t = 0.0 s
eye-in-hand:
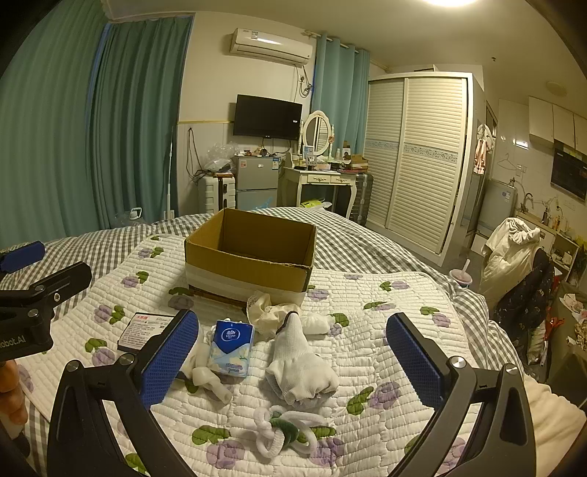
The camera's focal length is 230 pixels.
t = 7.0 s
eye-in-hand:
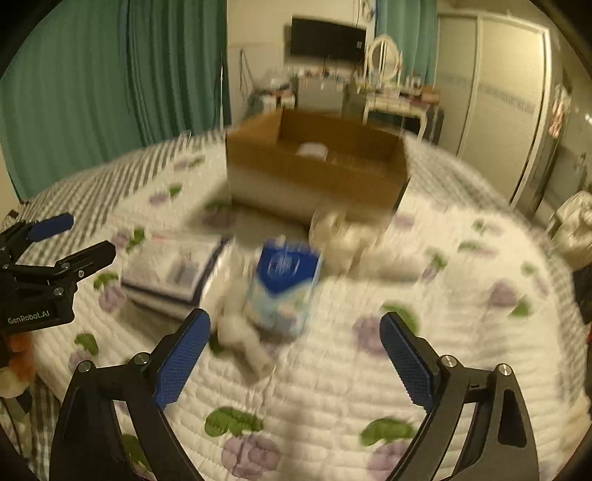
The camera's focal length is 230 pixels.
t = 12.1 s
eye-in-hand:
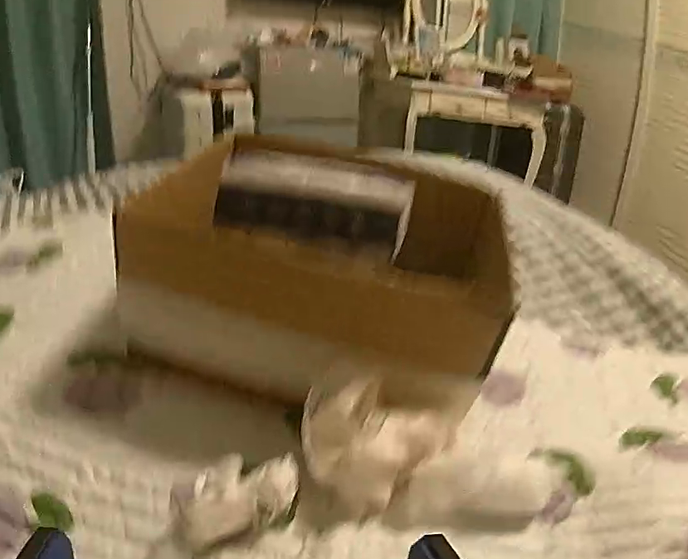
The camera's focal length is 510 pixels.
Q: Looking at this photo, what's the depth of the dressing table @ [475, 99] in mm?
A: 2057
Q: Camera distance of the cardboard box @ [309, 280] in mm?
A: 245
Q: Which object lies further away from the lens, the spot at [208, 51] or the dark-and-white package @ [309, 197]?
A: spot at [208, 51]
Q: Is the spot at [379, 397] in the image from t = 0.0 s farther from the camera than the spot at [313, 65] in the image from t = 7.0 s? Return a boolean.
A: False
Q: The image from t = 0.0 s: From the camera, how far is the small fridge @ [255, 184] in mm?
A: 1961
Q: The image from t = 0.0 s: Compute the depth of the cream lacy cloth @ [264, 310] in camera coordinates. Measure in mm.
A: 341
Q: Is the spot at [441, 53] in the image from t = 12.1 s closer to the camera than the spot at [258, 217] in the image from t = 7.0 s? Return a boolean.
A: False
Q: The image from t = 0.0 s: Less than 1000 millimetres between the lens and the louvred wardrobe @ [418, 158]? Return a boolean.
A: False
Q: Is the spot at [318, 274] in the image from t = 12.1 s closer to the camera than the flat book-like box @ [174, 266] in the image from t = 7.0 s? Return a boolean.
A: False
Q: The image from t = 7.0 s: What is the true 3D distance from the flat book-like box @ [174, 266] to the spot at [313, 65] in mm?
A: 2226
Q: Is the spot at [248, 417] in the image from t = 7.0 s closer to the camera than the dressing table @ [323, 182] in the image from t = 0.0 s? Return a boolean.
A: True
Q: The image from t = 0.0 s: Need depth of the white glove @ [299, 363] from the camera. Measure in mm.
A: 236
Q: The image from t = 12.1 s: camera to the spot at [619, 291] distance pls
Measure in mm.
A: 482
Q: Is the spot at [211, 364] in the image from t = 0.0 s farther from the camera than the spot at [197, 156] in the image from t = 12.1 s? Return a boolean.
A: False
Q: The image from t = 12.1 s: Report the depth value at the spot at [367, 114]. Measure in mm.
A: 2140
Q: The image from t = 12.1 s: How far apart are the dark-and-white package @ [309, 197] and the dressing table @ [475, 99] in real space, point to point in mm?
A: 1990
